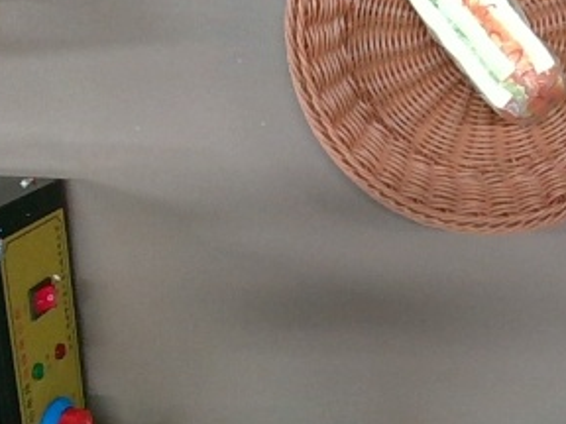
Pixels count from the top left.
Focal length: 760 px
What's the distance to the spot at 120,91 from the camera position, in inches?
25.8
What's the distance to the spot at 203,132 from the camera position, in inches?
25.5
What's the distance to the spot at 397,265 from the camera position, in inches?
25.3
